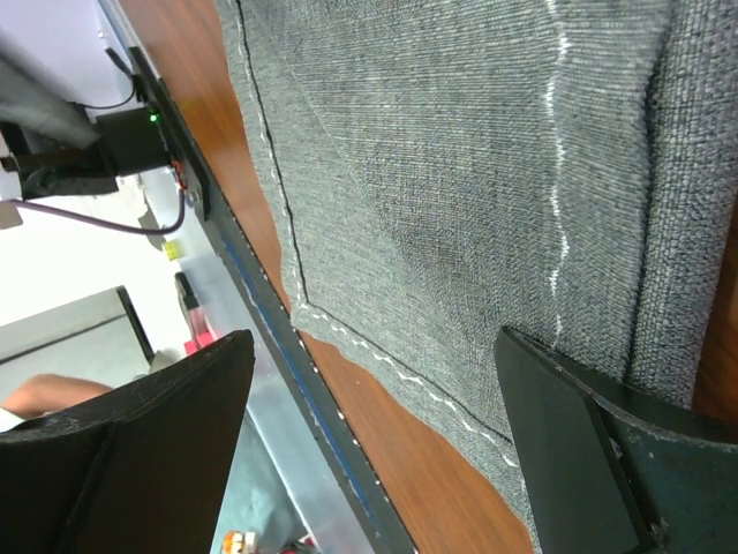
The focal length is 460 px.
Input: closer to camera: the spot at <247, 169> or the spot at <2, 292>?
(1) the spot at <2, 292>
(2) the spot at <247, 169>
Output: (2)
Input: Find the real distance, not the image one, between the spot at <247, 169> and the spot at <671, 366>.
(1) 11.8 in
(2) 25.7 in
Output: (1)
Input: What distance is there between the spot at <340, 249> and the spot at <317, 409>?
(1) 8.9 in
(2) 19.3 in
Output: (1)
